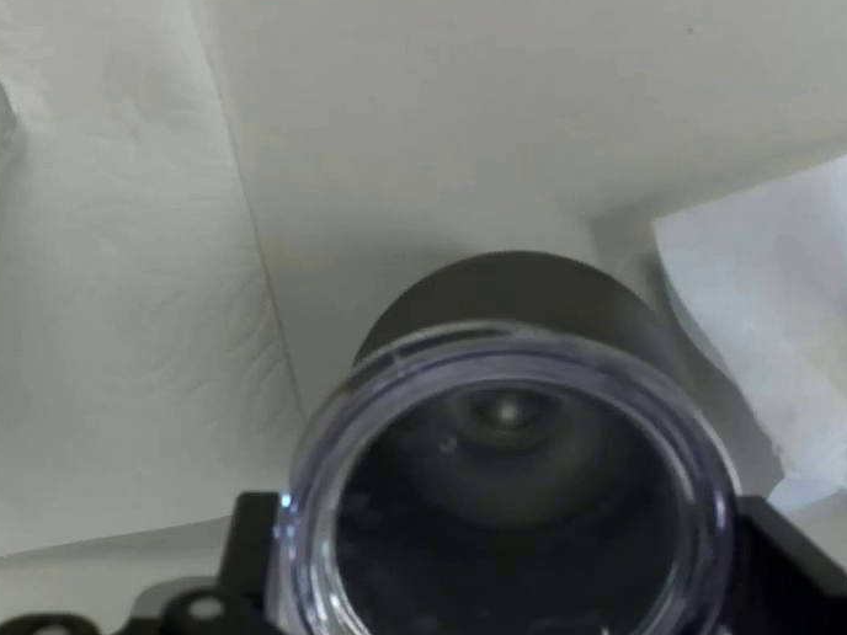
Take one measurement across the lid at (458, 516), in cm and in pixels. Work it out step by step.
Physical size ≈ 7.8 cm
Edges: (292, 482), (728, 572)
Size in pixels = √((728 − 292)² + (572 − 482)²) = 445 px
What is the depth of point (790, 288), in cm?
24.9
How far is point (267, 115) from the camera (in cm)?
26.1
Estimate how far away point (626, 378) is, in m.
0.153
